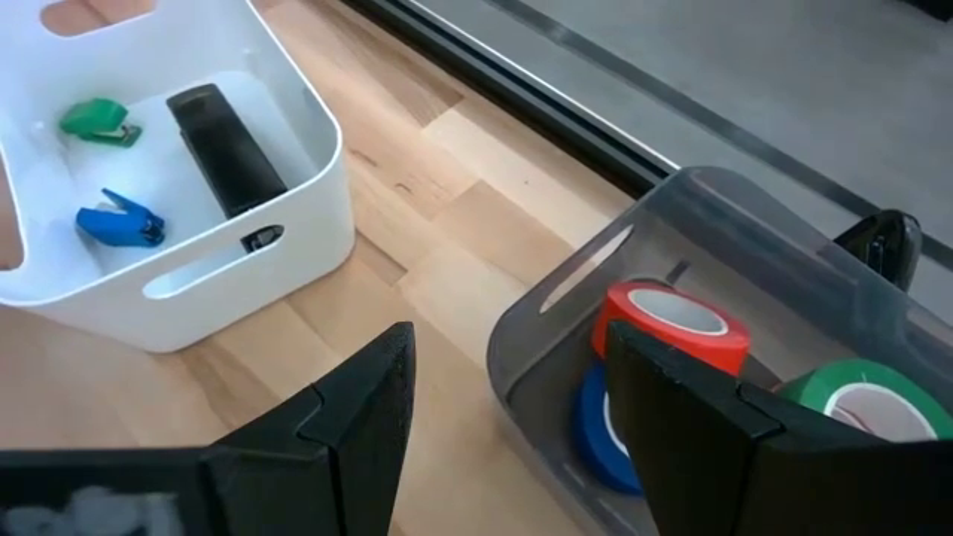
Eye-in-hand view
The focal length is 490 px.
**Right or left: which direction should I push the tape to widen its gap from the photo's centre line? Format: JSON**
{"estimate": "right"}

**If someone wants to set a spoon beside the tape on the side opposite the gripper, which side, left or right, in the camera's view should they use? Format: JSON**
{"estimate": "right"}

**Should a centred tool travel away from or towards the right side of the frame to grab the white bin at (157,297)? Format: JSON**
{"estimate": "away from"}

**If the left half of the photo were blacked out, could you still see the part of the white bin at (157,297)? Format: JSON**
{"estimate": "no"}

